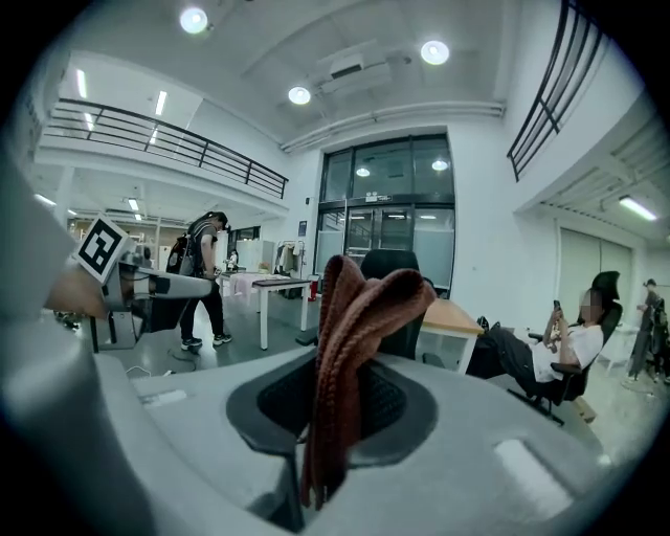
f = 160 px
**Question:** Compute the depth of the chair at (x=385, y=260) in camera coordinates. Use a full sentence. If something is missing from the image, reply 'null'.
**Answer:** As far as I can tell, the chair at (x=385, y=260) is 91 cm from the camera.

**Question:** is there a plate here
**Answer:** No.

